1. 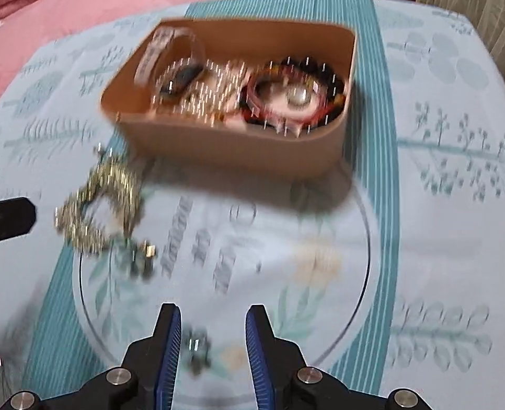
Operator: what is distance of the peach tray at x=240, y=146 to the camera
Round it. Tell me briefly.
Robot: 19 cm or so.
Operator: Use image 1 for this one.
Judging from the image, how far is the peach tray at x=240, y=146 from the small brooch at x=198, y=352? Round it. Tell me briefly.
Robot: roughly 12 cm
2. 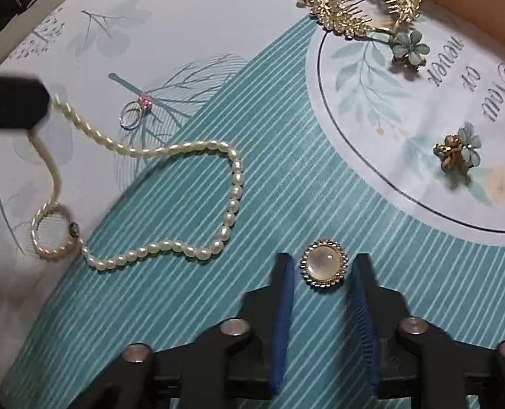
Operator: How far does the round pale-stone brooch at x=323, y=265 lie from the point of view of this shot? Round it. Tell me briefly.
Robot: 13 cm, roughly.
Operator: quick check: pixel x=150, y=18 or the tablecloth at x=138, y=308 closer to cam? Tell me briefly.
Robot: Should be the tablecloth at x=138, y=308.
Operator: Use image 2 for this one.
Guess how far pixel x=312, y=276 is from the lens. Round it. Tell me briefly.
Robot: The depth is 13 cm.
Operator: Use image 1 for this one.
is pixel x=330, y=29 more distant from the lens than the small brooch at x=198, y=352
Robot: yes
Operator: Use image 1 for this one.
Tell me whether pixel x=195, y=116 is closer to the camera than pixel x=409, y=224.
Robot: no
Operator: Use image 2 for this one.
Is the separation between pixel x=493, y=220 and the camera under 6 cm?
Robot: no
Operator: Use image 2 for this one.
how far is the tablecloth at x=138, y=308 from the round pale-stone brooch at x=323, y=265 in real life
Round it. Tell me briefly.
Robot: 9 cm
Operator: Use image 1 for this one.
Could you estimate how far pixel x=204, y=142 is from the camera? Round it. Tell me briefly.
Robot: I'd say 20 cm.
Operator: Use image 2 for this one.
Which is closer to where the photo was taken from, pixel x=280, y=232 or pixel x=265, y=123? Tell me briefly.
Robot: Pixel x=280, y=232 is in front.
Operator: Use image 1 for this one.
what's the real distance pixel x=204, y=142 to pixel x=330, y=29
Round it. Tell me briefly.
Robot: Approximately 14 cm.
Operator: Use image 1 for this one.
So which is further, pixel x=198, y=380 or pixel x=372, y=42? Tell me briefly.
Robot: Pixel x=372, y=42 is further.
